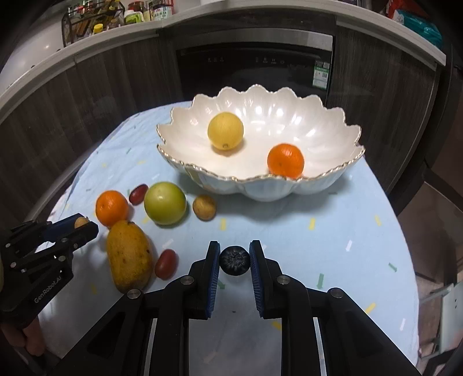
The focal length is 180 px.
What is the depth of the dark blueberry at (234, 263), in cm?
11.6
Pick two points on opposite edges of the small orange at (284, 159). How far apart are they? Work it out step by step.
True span: about 4.4 cm
Edge pixels: (267, 155), (304, 164)
Span in the image = sqrt((304 - 267)^2 + (164 - 155)^2) = 38 px
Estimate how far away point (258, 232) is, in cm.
17.8
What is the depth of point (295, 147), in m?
0.19
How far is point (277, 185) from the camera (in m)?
0.14
